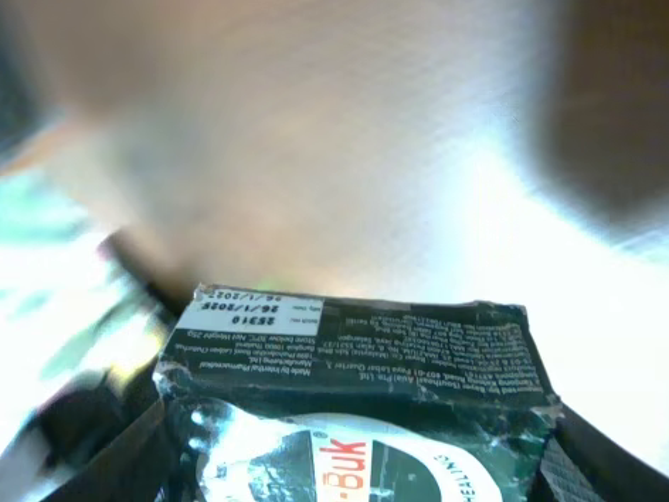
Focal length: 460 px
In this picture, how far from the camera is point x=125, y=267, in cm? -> roughly 54.7 centimeters
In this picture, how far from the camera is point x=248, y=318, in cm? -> roughly 7.7 centimeters
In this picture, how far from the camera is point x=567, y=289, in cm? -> roughly 13.3 centimeters
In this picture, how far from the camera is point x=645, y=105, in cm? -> roughly 9.3 centimeters
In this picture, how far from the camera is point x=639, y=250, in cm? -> roughly 11.1 centimeters
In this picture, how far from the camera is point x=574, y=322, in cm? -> roughly 13.8 centimeters
